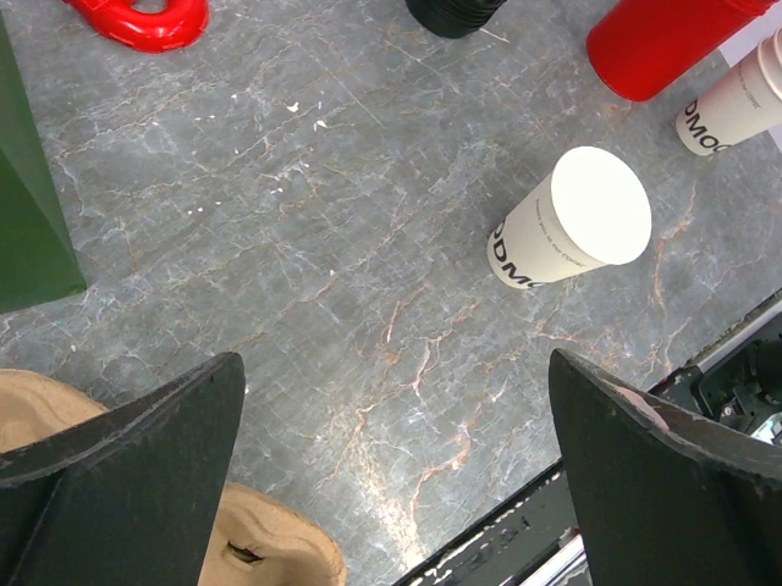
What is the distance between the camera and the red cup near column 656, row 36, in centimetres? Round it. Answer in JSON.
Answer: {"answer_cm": 52}
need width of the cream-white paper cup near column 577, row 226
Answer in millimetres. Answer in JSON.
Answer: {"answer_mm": 75}
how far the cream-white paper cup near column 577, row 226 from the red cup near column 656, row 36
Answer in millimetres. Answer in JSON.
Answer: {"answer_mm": 303}
